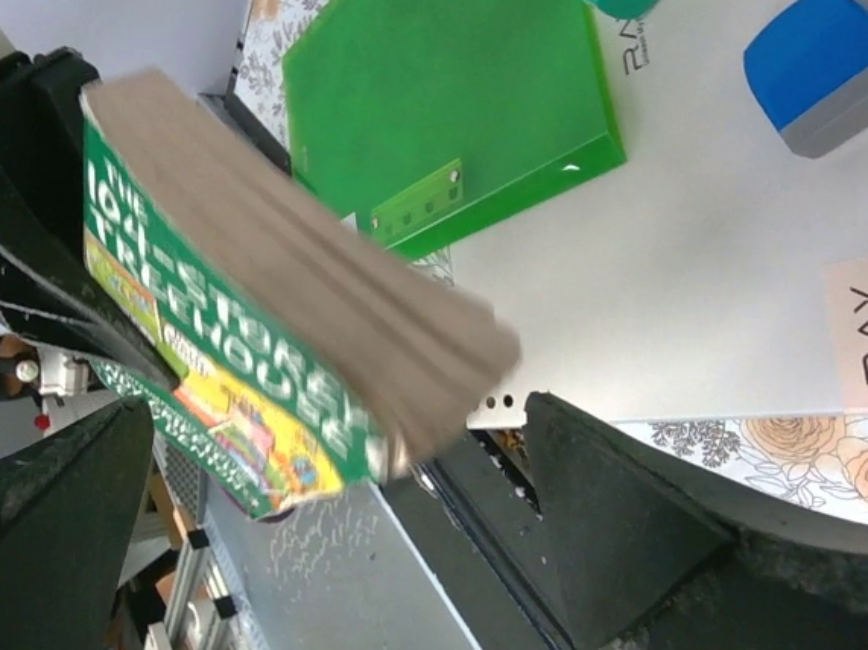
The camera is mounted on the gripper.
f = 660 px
> If a sonar at the camera pinged, whose echo would come back first, the green folder at [453, 120] or the book at [336, 359]?
[A] the green folder
[B] the book
B
> With focus locked on the book at [336, 359], does the green folder at [453, 120] sit behind the focus or in front of the focus?
[A] in front of the focus
[B] behind the focus
B
> Sweeping your gaze up the frame from its lower edge, which would you notice first, the green folder at [453, 120] or the book at [336, 359]?
[A] the book
[B] the green folder
A
> If you crop this photo a little at a time from the bottom edge, which of the green folder at [453, 120] or the book at [336, 359] gets cut off first?
[A] the green folder
[B] the book
B
